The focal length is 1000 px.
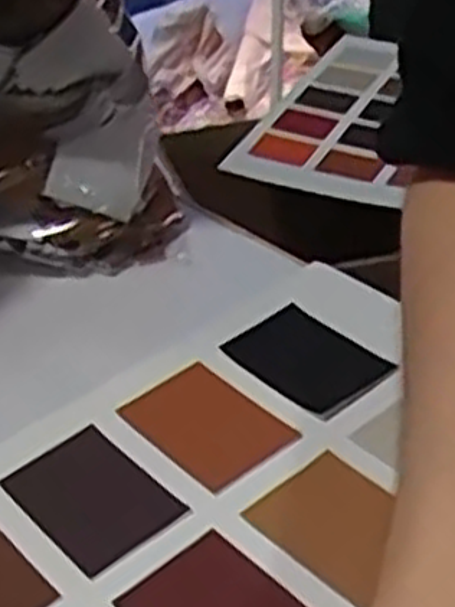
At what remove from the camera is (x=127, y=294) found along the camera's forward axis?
0.53 meters

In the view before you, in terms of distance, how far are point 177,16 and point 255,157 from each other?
97.6 cm

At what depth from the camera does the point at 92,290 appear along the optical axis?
0.53 metres

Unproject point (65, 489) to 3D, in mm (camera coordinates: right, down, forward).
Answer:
(-66, 75, 403)

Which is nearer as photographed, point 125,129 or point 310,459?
point 310,459

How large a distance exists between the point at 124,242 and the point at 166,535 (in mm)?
204

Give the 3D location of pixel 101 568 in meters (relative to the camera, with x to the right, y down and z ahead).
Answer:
(-0.046, 0.096, 0.363)

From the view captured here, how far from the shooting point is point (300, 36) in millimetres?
1952

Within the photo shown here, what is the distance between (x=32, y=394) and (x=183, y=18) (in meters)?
1.64

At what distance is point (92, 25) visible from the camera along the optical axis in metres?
0.50

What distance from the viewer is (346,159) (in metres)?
1.11

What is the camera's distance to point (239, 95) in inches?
72.64

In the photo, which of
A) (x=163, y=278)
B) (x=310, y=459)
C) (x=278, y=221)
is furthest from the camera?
(x=278, y=221)

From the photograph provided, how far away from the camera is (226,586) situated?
0.36 m

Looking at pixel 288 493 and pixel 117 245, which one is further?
pixel 117 245

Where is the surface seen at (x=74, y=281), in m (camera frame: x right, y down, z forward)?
(-0.082, -0.012, 0.531)

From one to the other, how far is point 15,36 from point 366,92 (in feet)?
2.58

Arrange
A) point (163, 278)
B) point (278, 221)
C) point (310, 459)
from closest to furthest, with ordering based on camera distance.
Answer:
point (310, 459) → point (163, 278) → point (278, 221)

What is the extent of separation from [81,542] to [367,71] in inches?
38.43

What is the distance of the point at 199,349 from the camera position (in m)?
0.47

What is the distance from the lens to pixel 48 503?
39.9 cm

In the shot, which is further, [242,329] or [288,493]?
[242,329]
